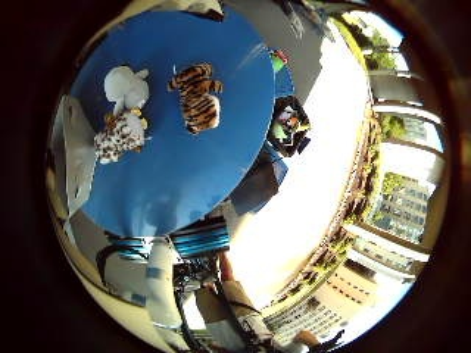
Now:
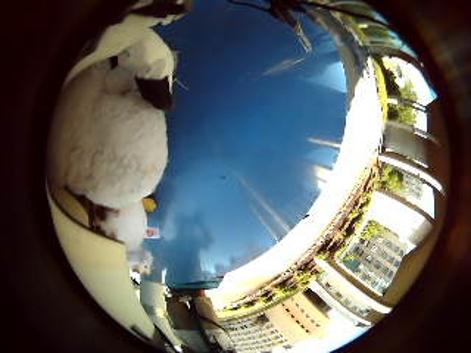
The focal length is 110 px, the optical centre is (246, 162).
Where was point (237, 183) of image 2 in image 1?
hidden
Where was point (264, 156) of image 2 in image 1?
hidden
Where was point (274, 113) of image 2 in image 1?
hidden
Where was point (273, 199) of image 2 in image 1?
hidden
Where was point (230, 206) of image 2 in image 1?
hidden
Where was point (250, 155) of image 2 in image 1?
hidden
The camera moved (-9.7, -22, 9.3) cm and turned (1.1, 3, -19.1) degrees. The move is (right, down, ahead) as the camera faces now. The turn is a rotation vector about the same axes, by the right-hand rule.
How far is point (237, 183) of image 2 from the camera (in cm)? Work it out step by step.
Same point in image 1: hidden, so can't triangulate
Depth by eye: about 15.5 cm
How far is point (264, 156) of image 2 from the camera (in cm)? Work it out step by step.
Same point in image 1: hidden, so can't triangulate
Depth by eye: about 16.0 cm
